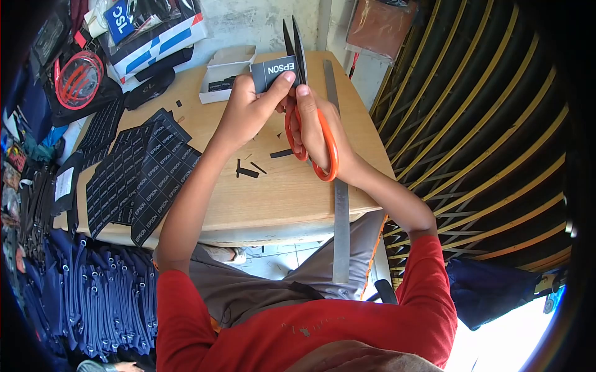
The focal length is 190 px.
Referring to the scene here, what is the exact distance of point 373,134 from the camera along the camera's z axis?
39.0cm

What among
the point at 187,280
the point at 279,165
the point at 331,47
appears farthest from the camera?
the point at 331,47

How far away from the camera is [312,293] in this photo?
1.335 ft

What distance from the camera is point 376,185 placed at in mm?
247

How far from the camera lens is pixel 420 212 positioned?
0.877ft

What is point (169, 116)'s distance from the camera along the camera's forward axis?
426mm

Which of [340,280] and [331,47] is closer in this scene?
[340,280]

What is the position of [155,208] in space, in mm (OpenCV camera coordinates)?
(-271, 42, 323)

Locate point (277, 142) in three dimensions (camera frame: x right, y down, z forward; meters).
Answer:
(-0.019, -0.093, 0.380)

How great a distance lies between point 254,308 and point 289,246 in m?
0.625

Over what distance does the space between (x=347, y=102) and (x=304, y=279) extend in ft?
1.560

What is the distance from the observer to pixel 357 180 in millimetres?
242

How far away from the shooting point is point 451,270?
405 millimetres

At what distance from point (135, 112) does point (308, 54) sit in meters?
0.618

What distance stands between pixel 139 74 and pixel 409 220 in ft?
2.969

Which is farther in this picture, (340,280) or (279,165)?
(279,165)

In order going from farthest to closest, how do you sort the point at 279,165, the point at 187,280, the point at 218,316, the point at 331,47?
1. the point at 331,47
2. the point at 218,316
3. the point at 279,165
4. the point at 187,280

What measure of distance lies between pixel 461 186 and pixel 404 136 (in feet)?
1.170

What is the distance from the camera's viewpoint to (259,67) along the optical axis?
0.573 ft

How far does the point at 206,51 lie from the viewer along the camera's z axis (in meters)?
0.541

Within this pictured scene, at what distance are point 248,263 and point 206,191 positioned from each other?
83.5 centimetres

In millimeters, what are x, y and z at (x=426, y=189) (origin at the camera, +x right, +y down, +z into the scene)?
(628, 7, 688)
